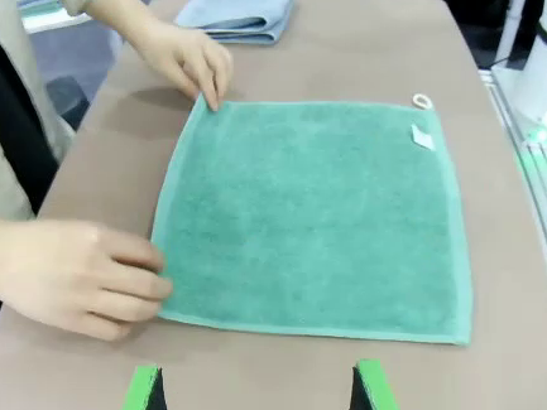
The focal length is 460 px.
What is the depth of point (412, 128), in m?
0.559
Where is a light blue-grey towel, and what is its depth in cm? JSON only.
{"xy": [235, 15], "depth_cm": 70.7}
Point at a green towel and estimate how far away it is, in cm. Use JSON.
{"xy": [307, 220], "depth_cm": 48.8}
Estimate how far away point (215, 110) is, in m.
0.585
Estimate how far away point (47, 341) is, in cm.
43.1
